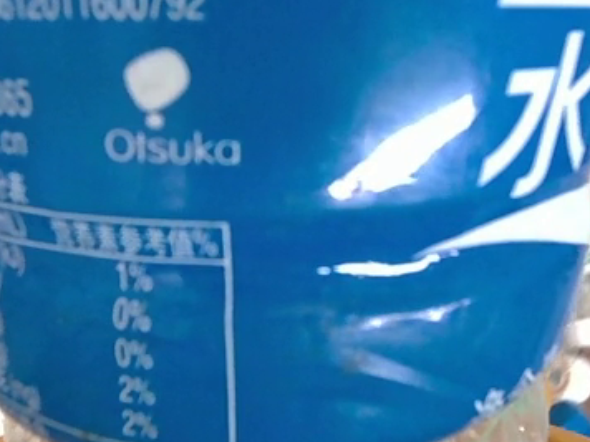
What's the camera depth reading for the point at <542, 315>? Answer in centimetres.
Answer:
about 6.2 cm
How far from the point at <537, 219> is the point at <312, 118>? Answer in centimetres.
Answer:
about 2.5 cm
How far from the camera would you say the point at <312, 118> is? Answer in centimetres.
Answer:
about 4.9 cm
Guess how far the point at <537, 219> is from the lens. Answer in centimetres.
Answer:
about 6.0 cm
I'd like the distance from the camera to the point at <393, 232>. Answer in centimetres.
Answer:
about 5.3 cm
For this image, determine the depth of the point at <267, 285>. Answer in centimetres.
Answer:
about 5.1 cm
